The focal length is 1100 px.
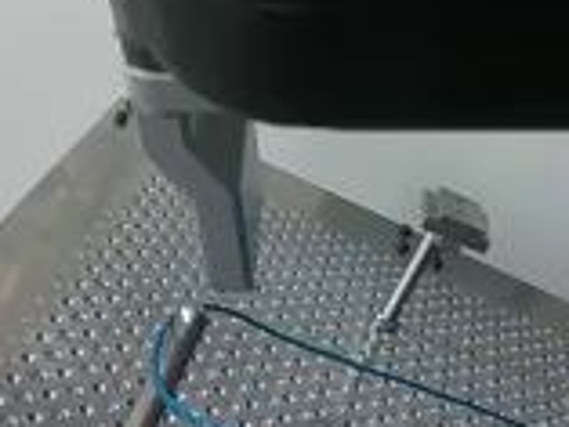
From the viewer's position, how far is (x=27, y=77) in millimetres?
1415

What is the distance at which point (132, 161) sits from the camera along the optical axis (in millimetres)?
815

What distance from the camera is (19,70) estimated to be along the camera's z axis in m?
1.413

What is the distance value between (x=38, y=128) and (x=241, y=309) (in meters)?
0.819

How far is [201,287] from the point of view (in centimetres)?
71.0

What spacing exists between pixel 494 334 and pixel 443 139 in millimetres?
555

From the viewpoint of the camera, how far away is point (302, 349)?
2.289 ft

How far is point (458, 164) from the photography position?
4.414ft

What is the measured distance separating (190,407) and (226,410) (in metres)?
0.023

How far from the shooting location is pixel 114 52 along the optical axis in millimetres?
1376

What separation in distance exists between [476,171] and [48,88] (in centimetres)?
54.8

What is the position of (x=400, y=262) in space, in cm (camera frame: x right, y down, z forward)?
(9.0, 3.8, 84.7)

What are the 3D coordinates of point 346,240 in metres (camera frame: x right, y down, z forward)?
(0.047, 0.021, 0.843)

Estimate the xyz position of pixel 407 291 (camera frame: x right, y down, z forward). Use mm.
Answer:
(84, 54, 750)

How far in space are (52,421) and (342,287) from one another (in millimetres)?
275

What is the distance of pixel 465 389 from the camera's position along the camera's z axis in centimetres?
73.6

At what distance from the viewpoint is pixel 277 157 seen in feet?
4.544

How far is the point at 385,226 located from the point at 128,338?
12.15 inches
